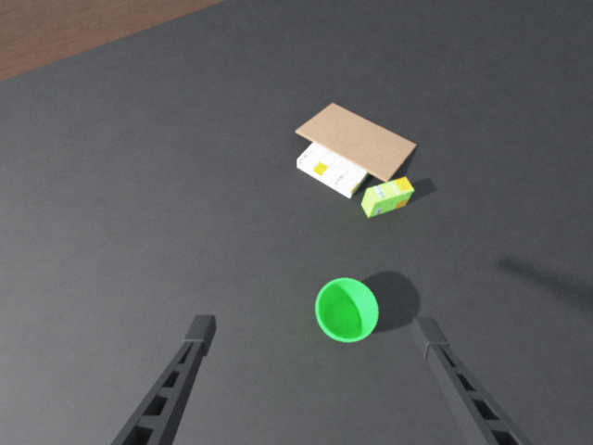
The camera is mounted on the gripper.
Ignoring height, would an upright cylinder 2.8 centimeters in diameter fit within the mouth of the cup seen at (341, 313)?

Yes

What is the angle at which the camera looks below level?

62°

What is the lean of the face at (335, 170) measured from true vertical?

90°

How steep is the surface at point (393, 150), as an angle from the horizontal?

11°

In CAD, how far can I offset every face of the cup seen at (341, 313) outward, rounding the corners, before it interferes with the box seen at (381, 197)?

10.8 centimeters

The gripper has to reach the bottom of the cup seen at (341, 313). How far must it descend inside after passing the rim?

4.5 centimeters

